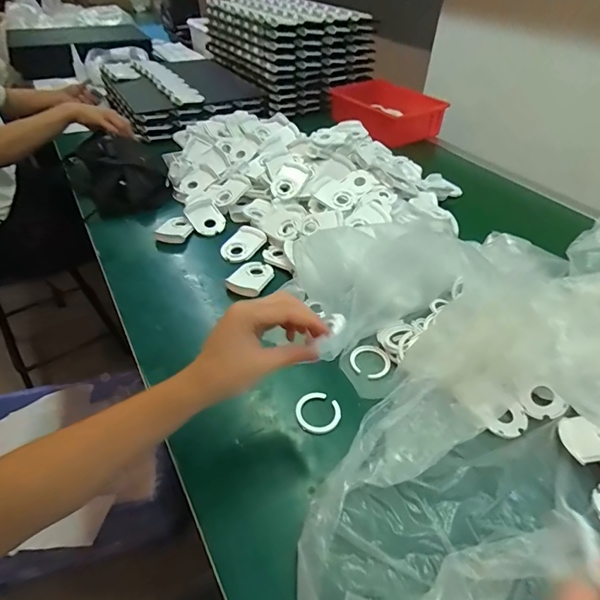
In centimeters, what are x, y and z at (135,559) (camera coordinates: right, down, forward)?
(-40.6, 63.9, 99.2)

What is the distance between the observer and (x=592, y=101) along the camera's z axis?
5.689 feet

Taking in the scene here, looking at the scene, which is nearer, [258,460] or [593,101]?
[258,460]

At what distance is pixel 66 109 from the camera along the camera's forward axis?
2.933 ft

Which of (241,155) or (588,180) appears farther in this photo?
(588,180)

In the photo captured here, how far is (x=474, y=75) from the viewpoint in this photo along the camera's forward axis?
1761 millimetres

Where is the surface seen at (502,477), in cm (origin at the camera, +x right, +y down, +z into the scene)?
(19.9, 17.4, 39.5)

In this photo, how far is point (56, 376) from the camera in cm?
146.5

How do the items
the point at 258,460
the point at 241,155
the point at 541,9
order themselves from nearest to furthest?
the point at 258,460
the point at 241,155
the point at 541,9

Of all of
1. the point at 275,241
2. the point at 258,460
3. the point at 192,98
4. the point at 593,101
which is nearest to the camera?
the point at 258,460

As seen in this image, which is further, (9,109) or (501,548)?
(9,109)

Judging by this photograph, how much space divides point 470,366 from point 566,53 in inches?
72.41

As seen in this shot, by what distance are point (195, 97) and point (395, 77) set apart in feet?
2.357

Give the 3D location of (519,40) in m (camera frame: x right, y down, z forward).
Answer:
(0.892, -1.056, 1.639)

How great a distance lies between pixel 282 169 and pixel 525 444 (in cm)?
62.3

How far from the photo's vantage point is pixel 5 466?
343 millimetres

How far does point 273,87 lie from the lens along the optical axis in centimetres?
119.9

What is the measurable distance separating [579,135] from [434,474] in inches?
79.67

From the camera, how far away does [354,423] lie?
462 millimetres

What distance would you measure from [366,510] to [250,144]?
2.604 feet

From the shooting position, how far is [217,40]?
1.406 m

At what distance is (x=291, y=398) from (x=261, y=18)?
108.1 centimetres

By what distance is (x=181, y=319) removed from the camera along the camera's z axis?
57.8cm
